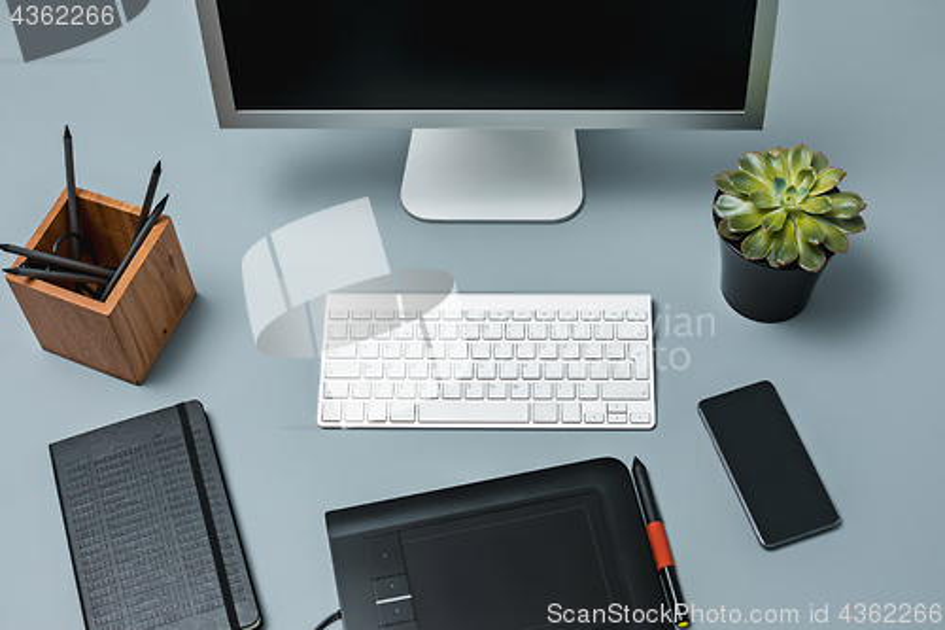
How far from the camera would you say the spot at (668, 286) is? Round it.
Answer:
approx. 124 centimetres
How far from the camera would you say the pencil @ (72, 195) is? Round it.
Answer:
approx. 117 centimetres
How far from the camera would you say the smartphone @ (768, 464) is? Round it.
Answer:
approx. 113 centimetres
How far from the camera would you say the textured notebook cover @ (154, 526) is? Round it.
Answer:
approx. 111 centimetres
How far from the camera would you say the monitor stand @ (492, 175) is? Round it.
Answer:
approx. 128 centimetres
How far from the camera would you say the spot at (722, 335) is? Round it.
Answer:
approx. 121 centimetres
